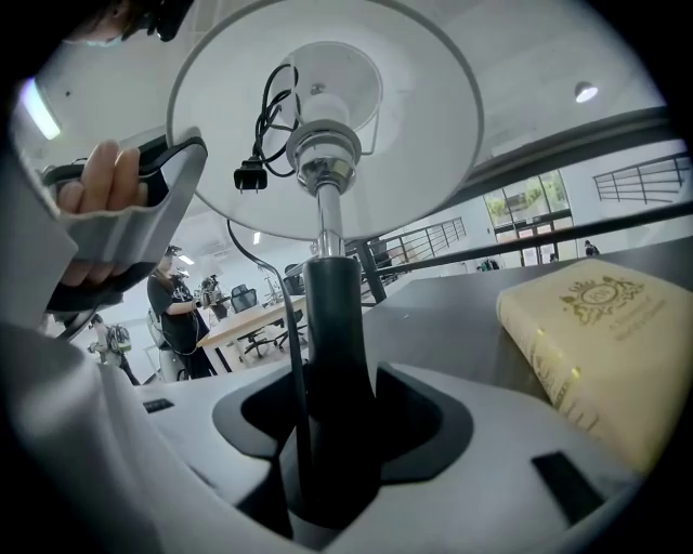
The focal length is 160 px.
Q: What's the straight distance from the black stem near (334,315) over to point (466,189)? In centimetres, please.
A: 48.5 cm
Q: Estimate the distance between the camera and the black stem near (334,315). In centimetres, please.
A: 9.1 cm
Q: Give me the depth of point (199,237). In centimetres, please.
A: 447.8 cm
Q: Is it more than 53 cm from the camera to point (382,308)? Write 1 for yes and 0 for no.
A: 0
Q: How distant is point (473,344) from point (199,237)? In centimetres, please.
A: 692.8 cm
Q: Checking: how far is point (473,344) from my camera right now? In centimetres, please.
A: 15.4 cm
